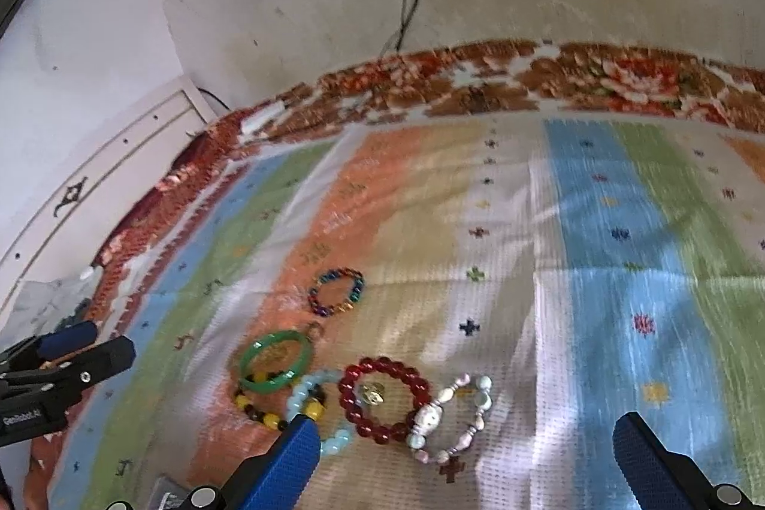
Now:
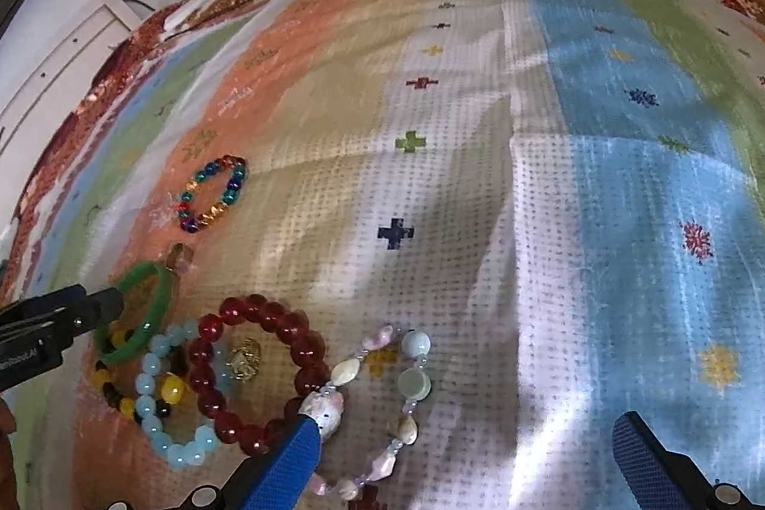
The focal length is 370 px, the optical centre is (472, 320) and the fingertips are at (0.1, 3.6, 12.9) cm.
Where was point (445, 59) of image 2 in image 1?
[492, 212]
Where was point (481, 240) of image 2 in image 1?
[517, 331]
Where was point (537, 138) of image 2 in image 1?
[548, 272]
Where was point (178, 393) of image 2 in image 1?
[319, 411]
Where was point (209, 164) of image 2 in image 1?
[331, 271]
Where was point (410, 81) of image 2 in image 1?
[471, 230]
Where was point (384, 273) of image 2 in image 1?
[463, 348]
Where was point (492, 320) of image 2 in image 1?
[523, 370]
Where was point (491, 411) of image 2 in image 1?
[522, 414]
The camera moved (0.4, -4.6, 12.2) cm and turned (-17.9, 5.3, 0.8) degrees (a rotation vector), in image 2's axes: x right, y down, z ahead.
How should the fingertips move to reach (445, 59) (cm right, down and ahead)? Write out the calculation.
Match in image 1: (492, 212)
Lens distortion: too large to triangulate
Depth by eye ≈ 21.5 cm
Right of the camera ≈ -2.0 cm
Down from the camera ≈ -18.6 cm
Offset = (right, down, depth) - fingertips = (-2.0, -18.6, 21.5) - (0.1, 3.6, 12.9) = (-2.1, -22.2, 8.6) cm
Between the fingers? no
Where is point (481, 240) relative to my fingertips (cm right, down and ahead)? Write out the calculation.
Match in image 1: (517, 331)
Lens distortion: too large to triangulate
Depth by eye ≈ 15.1 cm
Right of the camera = (x - centre x) · depth / focal length = (481 - 472) · 15.1 / 370 = 0.4 cm
Down from the camera = (y - centre y) · depth / focal length = (240 - 320) · 15.1 / 370 = -3.3 cm
Offset = (right, down, depth) - fingertips = (0.4, -3.3, 15.1) - (0.1, 3.6, 12.9) = (0.3, -6.9, 2.2) cm
Between the fingers? no
